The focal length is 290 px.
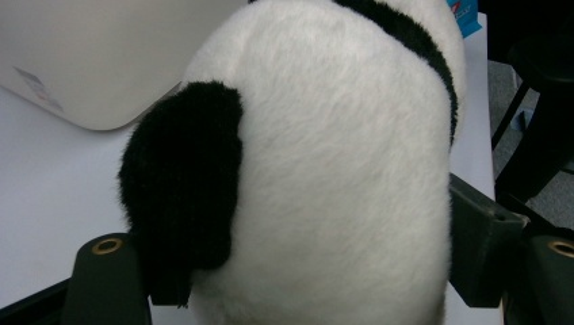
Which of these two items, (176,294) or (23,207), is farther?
(23,207)

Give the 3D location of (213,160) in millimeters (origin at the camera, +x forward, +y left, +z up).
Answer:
(61, 15, 0)

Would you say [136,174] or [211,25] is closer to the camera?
[136,174]

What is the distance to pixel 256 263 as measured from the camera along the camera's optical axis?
6.3cm

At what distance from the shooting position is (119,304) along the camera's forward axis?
0.168ft

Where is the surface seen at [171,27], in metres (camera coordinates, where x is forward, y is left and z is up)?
(0.243, 0.096, 0.112)

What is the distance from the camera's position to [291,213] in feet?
0.20

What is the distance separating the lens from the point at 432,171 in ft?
0.22

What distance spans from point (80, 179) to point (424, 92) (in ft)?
0.81

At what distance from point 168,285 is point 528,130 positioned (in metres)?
0.51

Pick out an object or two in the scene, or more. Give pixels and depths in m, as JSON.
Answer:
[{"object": "black ear", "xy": [183, 183], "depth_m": 0.061}, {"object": "white fur", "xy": [325, 168], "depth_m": 0.060}, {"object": "tub", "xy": [88, 61], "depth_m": 0.194}]

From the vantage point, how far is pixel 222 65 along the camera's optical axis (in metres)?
0.07

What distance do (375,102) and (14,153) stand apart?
0.957 ft

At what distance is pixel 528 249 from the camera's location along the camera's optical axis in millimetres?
66

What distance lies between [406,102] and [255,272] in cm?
5.0

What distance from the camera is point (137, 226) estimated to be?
0.07m

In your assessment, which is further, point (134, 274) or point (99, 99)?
point (99, 99)

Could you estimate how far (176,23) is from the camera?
24.8cm
